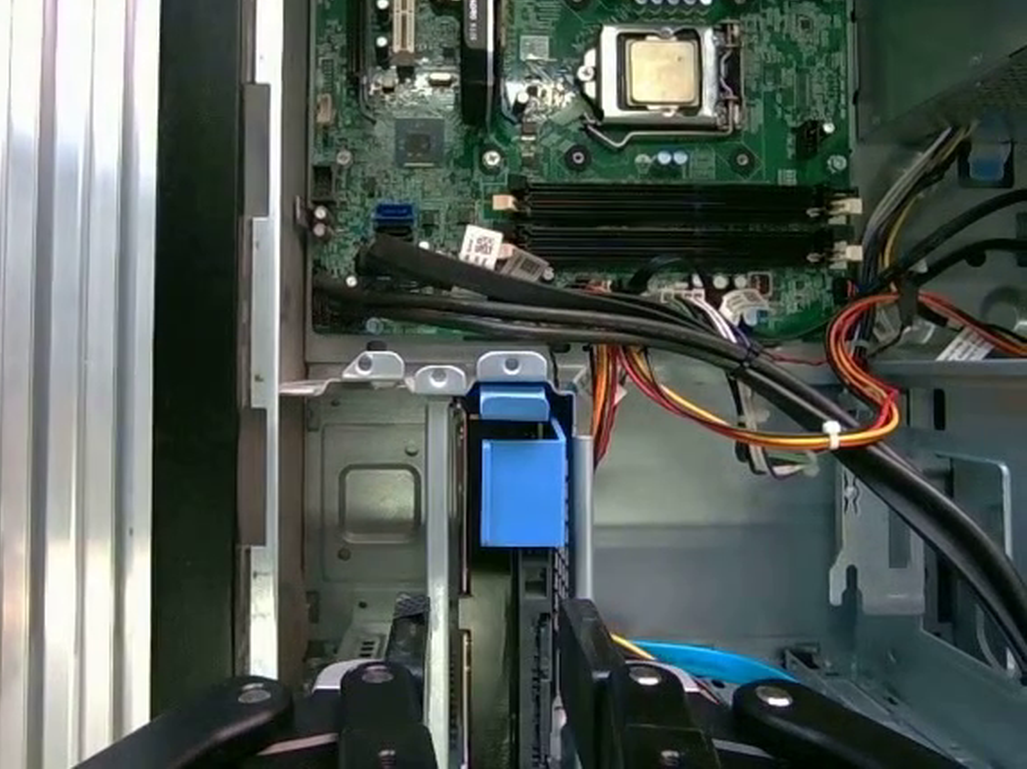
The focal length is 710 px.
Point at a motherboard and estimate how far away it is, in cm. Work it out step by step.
Location: (583, 97)
Edge pixels: (312, 122), (850, 122)
Size in the image = 850 - 312 = 538 px
Physical size ~ 24.6 cm
Distance from the camera = focal length * physical size / size in the image = 710 * 24.6 / 538 = 32.5 cm
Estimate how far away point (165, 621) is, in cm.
15.6
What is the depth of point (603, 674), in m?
0.11
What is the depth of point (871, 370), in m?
0.30
